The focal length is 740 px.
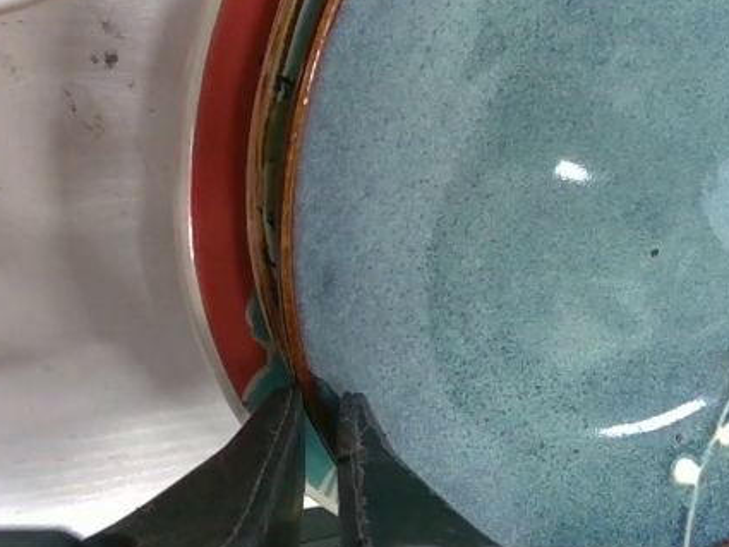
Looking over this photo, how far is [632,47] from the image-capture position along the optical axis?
0.532 feet

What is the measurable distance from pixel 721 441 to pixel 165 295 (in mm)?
156

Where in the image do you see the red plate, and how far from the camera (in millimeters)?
[227, 156], 131 millimeters

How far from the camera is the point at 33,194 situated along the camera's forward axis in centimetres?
14.9

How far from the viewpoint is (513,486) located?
18.5cm

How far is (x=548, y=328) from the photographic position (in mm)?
181

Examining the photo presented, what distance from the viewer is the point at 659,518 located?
0.663 feet

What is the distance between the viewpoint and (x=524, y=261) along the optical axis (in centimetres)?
17.1

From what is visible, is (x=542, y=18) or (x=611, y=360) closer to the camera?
(x=542, y=18)

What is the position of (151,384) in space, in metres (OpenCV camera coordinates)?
(-0.051, 0.027, 0.174)

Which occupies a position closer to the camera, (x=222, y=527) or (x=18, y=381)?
(x=222, y=527)

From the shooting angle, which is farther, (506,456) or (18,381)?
(506,456)

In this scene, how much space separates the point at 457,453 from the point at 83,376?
8.9 centimetres

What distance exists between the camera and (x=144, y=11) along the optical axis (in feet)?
0.479

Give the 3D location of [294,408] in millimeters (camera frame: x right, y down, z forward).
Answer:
(-12, 23, 127)

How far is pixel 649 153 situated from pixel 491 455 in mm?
81

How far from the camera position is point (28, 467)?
0.168 metres

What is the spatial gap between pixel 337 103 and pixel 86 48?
0.052 m
